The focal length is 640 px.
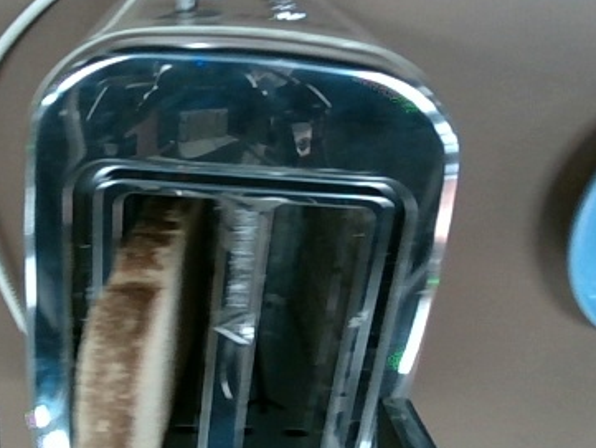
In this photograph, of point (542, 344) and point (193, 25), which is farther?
point (542, 344)

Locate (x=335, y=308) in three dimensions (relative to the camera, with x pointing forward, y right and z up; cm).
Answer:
(26.0, 1.4, -3.3)

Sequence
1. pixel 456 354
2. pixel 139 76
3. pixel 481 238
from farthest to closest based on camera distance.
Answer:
pixel 456 354
pixel 481 238
pixel 139 76

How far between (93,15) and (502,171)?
280 mm

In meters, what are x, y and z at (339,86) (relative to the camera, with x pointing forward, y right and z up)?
(0.205, 0.013, 0.044)

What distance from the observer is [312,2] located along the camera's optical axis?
0.33 m

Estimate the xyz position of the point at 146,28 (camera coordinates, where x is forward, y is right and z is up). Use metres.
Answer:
(0.197, -0.049, 0.062)

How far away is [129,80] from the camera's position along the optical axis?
0.20m

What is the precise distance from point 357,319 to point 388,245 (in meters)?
0.04

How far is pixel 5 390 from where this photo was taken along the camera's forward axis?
18.19 inches

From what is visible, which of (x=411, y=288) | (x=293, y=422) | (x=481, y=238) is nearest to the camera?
(x=411, y=288)

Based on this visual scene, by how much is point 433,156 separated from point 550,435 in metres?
0.42

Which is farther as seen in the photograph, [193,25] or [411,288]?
[411,288]

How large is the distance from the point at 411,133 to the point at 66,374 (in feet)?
0.51

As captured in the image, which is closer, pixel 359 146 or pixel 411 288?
pixel 359 146

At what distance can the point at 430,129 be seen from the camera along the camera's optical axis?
217mm

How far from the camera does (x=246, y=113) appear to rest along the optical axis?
0.670 feet

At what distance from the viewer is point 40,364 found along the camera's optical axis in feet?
0.78

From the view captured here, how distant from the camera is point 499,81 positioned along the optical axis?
16.08 inches

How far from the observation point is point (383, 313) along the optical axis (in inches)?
9.90

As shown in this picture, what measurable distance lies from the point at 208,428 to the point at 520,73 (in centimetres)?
28.8

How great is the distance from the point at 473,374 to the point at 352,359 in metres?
0.28

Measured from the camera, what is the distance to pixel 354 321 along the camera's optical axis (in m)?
0.26
